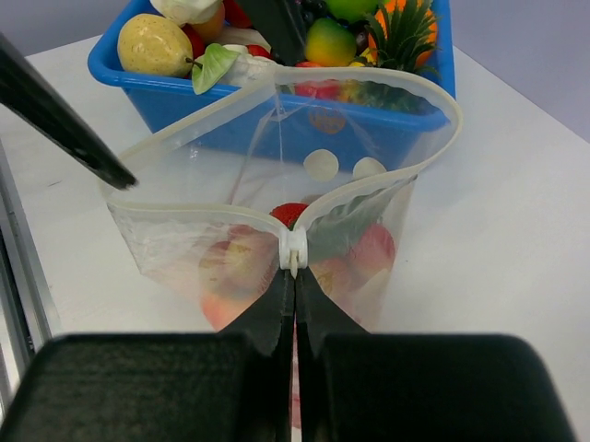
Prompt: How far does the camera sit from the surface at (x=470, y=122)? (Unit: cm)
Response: 52.6 centimetres

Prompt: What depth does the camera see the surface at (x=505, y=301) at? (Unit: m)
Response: 0.388 metres

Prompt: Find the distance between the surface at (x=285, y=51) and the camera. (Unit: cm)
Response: 11.3 centimetres

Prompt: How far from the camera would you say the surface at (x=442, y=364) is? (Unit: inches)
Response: 1.3 inches

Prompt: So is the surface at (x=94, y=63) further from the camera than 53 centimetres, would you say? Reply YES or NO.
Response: NO

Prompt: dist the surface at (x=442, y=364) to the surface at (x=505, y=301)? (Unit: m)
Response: 0.420 metres

